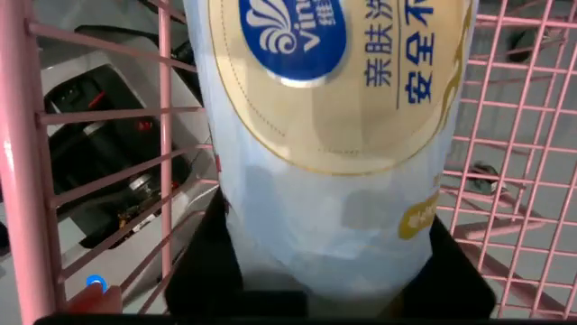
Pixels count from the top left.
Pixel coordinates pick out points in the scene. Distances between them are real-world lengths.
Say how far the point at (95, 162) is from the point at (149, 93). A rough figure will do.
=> That's roughly 19 cm.
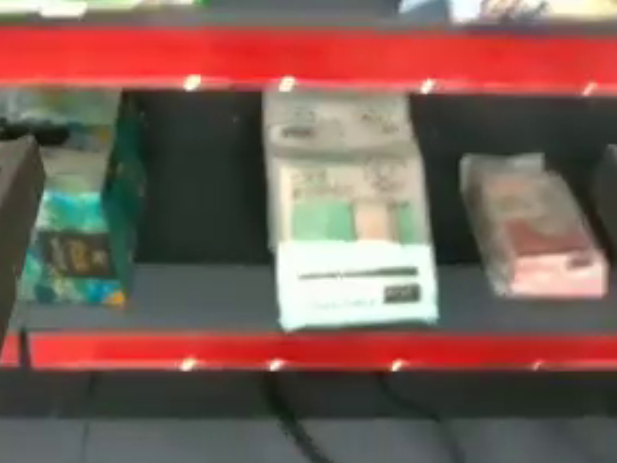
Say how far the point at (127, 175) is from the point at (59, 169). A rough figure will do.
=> That's roughly 12 cm.
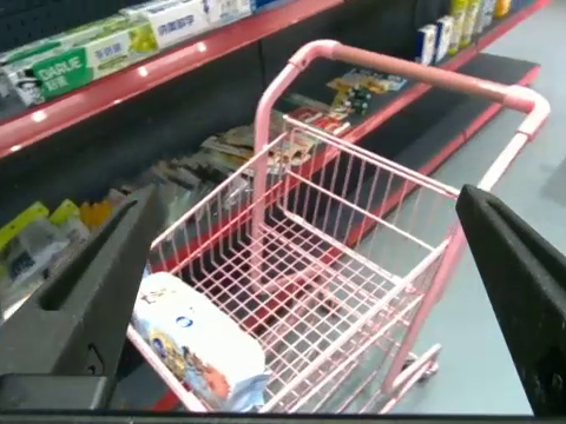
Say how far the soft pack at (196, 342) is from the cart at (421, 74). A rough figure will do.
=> That's roughly 51 cm.
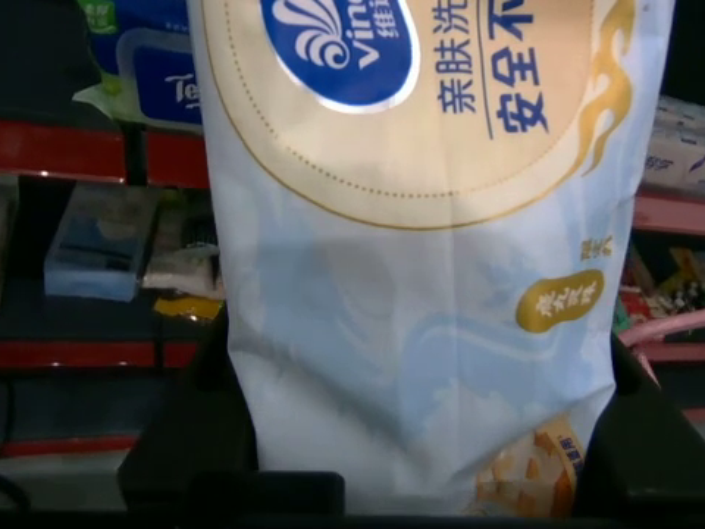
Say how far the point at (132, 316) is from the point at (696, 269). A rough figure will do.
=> That's roughly 109 cm.
